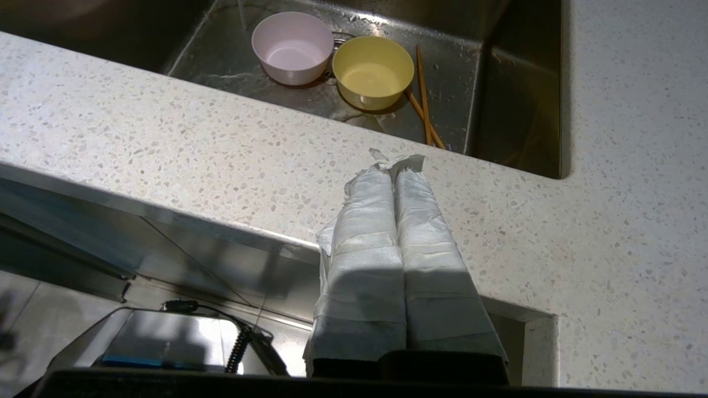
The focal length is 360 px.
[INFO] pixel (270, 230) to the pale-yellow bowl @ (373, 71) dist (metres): 0.42
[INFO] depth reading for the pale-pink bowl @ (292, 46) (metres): 0.58
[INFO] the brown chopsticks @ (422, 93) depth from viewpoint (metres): 0.56
